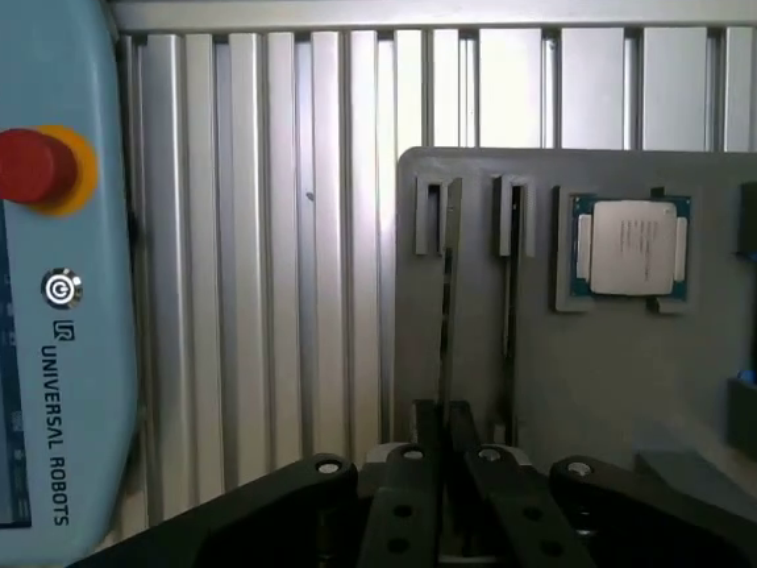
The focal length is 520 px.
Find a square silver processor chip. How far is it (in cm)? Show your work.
Pixel: (632, 232)
Opposite edges: (632, 295), (634, 200)
Span in pixels = √((634 − 632)² + (295 − 200)²) = 95 px
Real span ≈ 4.2 cm
Depth = focal length × real span ÷ span in pixels = 520 × 4.2 ÷ 95 = 23.0 cm
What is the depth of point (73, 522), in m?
0.223
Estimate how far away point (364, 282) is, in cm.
25.7
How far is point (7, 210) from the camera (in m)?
0.214
